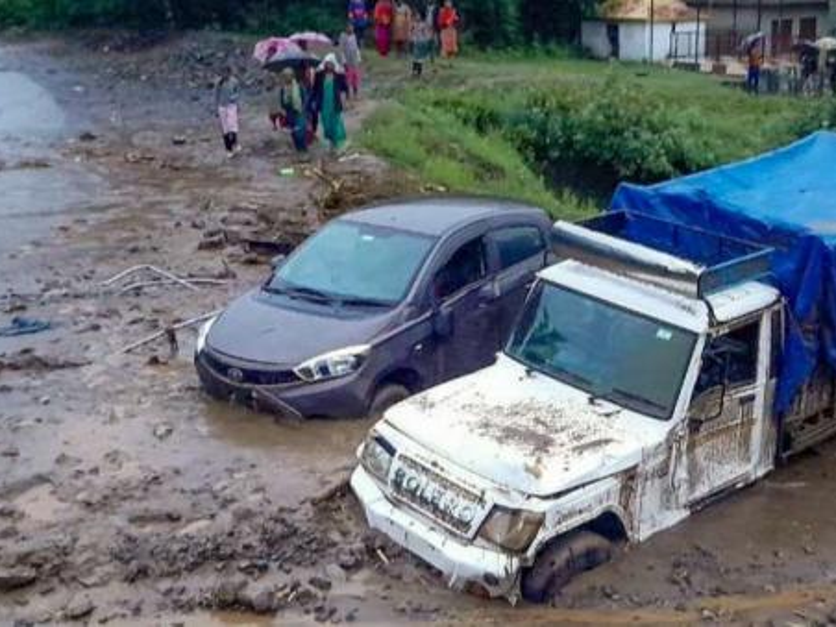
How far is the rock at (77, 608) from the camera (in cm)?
762.5
